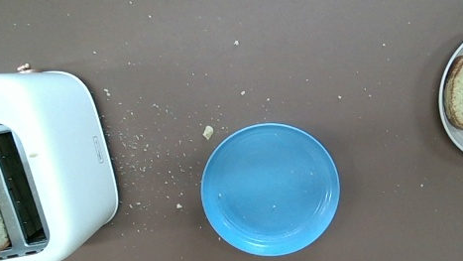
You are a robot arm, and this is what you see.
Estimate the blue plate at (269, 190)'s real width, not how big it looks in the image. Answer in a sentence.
The true width of the blue plate at (269, 190) is 197 millimeters.
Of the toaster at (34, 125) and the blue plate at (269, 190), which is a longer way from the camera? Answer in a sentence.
Between the toaster at (34, 125) and the blue plate at (269, 190), the greater distance from the camera belongs to the blue plate.
